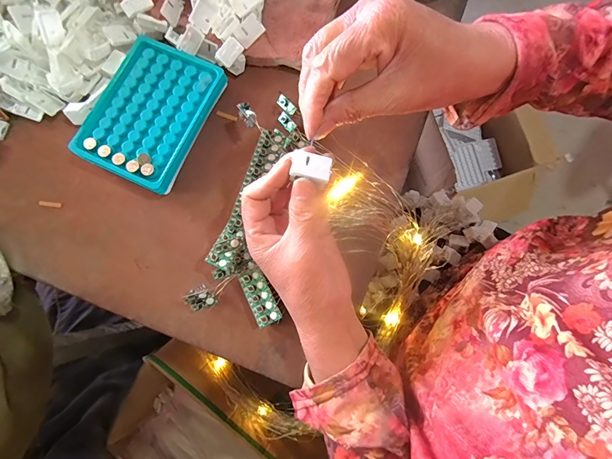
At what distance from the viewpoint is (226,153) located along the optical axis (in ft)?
1.107

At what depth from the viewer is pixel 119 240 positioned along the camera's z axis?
0.321 metres

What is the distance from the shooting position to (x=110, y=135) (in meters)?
0.318

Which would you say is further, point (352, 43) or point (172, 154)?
point (172, 154)

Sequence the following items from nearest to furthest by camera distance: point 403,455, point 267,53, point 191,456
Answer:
1. point 403,455
2. point 267,53
3. point 191,456

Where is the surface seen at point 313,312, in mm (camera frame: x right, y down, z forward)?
(5, 60, 244)

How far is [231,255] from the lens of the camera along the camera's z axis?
0.935ft

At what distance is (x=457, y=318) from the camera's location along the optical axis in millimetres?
286

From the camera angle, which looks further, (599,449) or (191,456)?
(191,456)

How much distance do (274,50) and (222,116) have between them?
8.3cm

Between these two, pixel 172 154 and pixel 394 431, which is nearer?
pixel 394 431

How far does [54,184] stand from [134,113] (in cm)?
10.7

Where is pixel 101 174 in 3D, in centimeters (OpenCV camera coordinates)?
(-19.9, -5.3, 33.2)

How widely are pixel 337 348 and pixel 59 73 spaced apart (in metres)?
0.356

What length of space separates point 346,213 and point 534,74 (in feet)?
0.535

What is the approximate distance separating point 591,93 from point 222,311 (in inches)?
12.91

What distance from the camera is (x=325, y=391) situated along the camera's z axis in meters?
0.256

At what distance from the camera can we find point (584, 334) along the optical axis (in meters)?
0.187

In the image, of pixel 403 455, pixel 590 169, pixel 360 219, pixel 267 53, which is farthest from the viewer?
pixel 590 169

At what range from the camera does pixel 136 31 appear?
0.342m

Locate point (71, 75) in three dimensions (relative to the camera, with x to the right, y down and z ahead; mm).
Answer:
(-227, -149, 329)

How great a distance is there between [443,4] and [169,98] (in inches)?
11.79

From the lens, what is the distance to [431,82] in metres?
0.195
